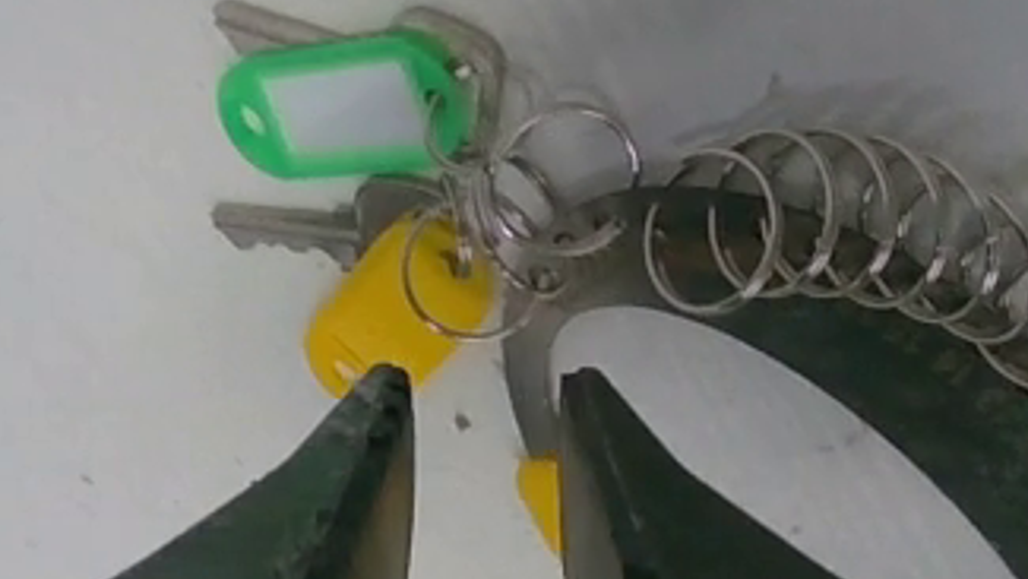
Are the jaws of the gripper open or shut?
The jaws of the gripper are open.
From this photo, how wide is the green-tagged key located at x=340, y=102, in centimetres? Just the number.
2.3
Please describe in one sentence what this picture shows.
The picture shows two keys with green and yellow tags, several metal rings and a dark curved object on a pale surface, with two dark gripper jaws at the lower edge.
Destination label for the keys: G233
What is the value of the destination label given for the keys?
The destination label given for the keys is G233.
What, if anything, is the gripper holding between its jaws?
The gripper does not appear to be holding anything between its jaws.
